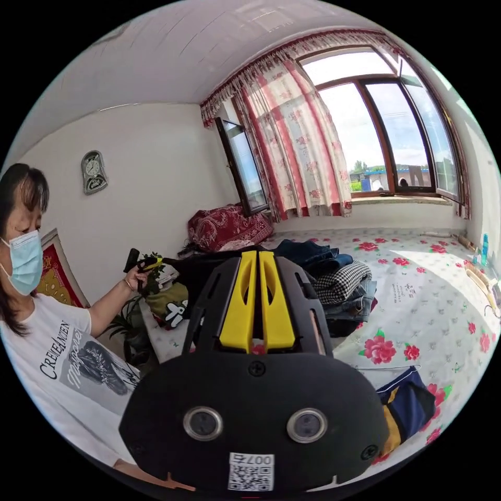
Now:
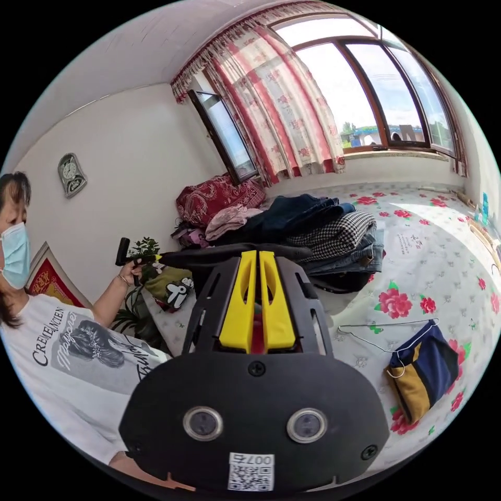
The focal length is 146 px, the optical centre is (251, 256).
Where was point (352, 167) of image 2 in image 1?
[358, 212]
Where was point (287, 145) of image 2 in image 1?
[299, 186]
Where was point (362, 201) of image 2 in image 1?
[363, 247]
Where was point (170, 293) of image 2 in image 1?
[170, 311]
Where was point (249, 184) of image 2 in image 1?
[259, 217]
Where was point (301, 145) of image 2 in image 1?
[313, 187]
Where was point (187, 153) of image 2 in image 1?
[206, 178]
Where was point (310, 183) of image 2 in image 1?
[317, 224]
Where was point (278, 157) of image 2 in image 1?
[290, 196]
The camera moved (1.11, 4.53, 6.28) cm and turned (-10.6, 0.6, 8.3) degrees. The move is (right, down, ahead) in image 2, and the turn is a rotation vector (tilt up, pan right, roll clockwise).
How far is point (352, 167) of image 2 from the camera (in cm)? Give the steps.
In image 1: (358, 212)
Lens distortion: too large to triangulate
Depth ≈ 117.8 cm
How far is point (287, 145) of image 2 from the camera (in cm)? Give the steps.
In image 1: (299, 186)
Lens distortion: too large to triangulate
Depth ≈ 133.7 cm
